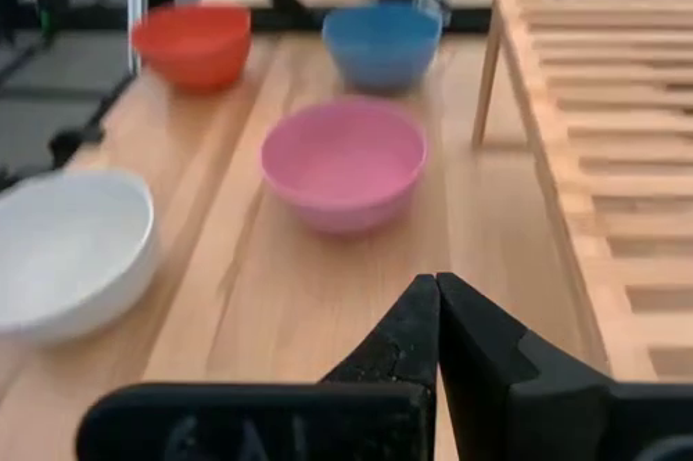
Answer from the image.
[request] Gripper needs to go left or right to reach the pink bowl at (345, 150)?
[reply] Pretty sure it's left.
[request] How far to the side of the end effector does the white bowl at (49, 254) lie? Use centimeters. No need to be exact.
[reply] That's 30 cm left.
[request] Would the white bowl at (49, 254) remain out ahead of the end effector after it moves 12 cm forward?
[reply] Yes.
[request] How far in front of the end effector tip, along its axis, is the pink bowl at (345, 150)? Use centimeters. No need to be exact.
[reply] Roughly 36 cm ahead of the tips.
